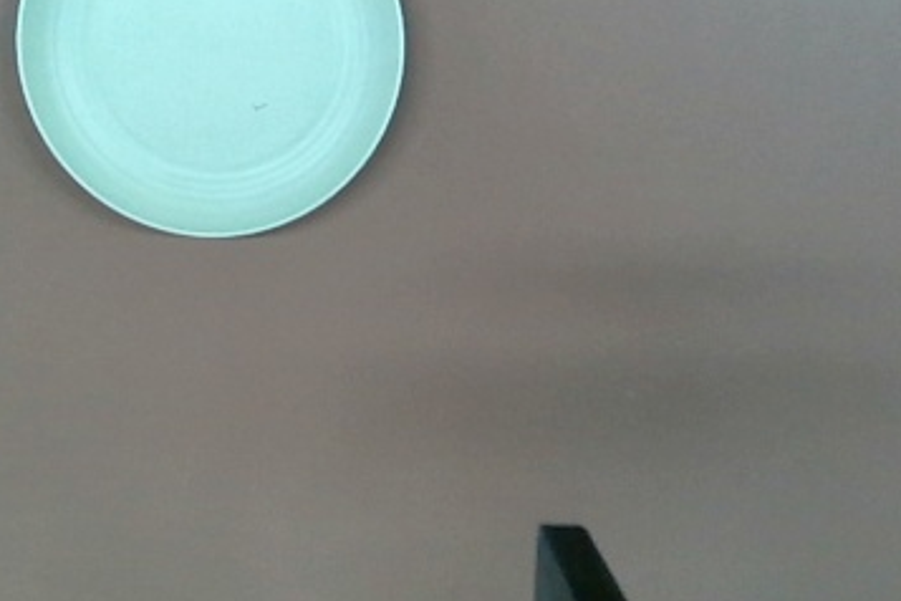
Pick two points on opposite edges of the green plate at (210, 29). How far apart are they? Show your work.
True span ≈ 22.5 cm
Opposite edges: (18, 42), (402, 42)
Span in pixels = 402 - 18 = 384 px
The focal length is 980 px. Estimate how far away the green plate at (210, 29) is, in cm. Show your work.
Depth = focal length * true span / span in pixels = 980 * 22.5 / 384 = 57.4 cm
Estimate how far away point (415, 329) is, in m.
0.63
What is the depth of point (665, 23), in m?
0.60
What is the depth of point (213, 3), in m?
0.58
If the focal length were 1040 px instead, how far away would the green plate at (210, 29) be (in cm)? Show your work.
Depth = focal length * true span / span in pixels = 1040 * 22.5 / 384 = 60.9 cm
